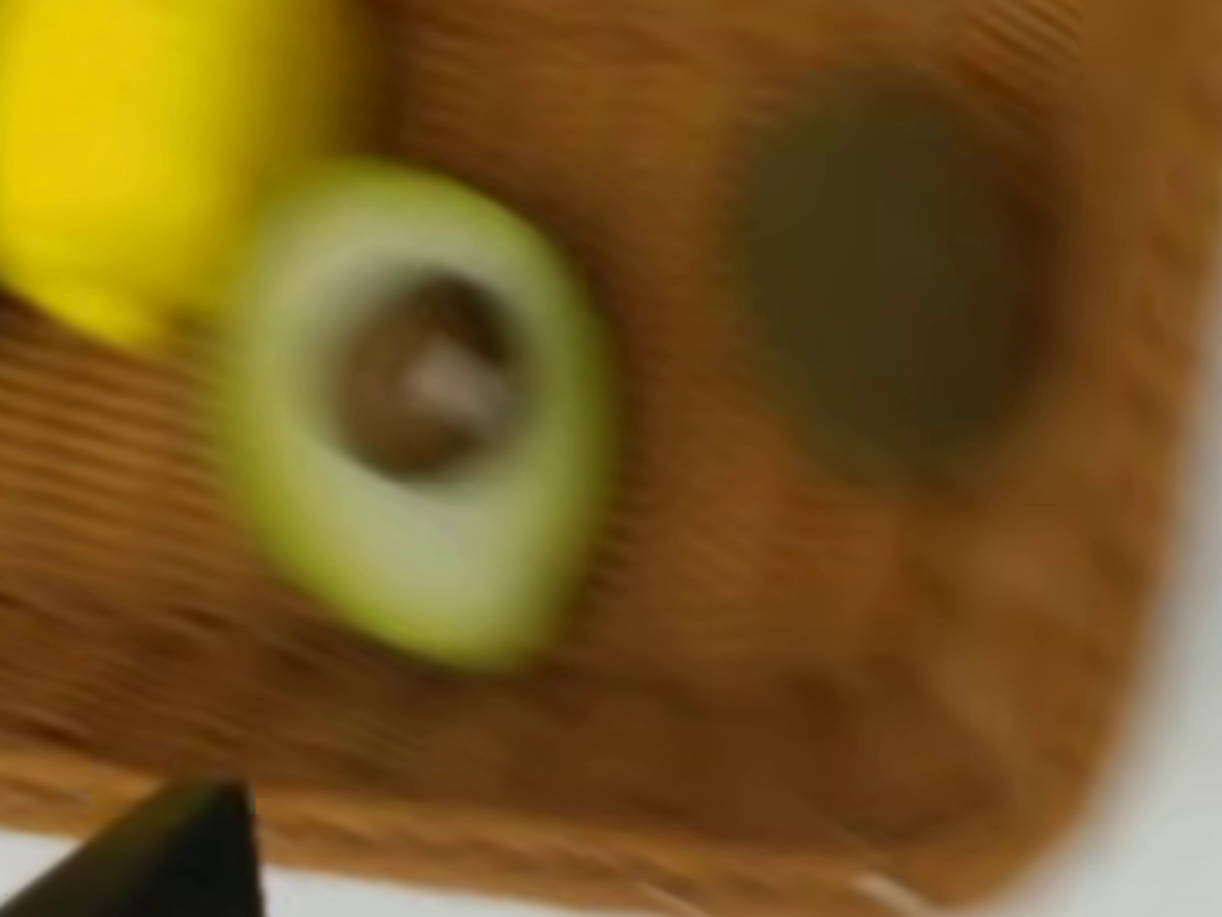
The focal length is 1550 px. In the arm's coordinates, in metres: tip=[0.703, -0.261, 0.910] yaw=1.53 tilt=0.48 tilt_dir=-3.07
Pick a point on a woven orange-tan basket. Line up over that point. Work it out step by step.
Woven orange-tan basket: pixel (830, 698)
Where the gripper would land: (824, 698)
Gap right in the picture ~ 0.001 m
Gap up in the picture ~ 0.000 m
Picture right, in the arm's axes = (cos(yaw), sin(yaw)) = (cos(1.53), sin(1.53)) = (0.041, 0.999)
Picture up, in the arm's axes = (-sin(yaw), cos(yaw)) = (-0.999, 0.041)
Move = gap right * picture right + gap up * picture up = 0.001 * (0.041, 0.999) + 0.000 * (-0.999, 0.041) = (0.000, 0.001) m
Goal = tip + move = (0.703, -0.261) + (0.000, 0.001) = (0.703, -0.260) m
Length of the move = sqrt(0.000**2 + 0.001**2) = 0.001 m
Lined up before the move (within 0.02 m)? 0.001 < 0.02, so yes
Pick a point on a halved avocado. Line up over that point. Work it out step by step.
Halved avocado: pixel (417, 383)
Where the gripper would land: (824, 698)
Gap right in the picture ~ -0.068 m
Gap up in the picture ~ 0.055 m
Picture right, in the arm's axes = (cos(yaw), sin(yaw)) = (cos(1.53), sin(1.53)) = (0.041, 0.999)
Picture up, in the arm's axes = (-sin(yaw), cos(yaw)) = (-0.999, 0.041)
Move = gap right * picture right + gap up * picture up = -0.068 * (0.041, 0.999) + 0.055 * (-0.999, 0.041) = (-0.058, -0.066) m
Goal = tip + move = (0.703, -0.261) + (-0.058, -0.066) = (0.645, -0.327) m
Length of the move = sqrt((-0.058)**2 + (-0.066)**2) = 0.088 m
Lined up before the move (within 0.02 m)? 0.088 >= 0.02, so no
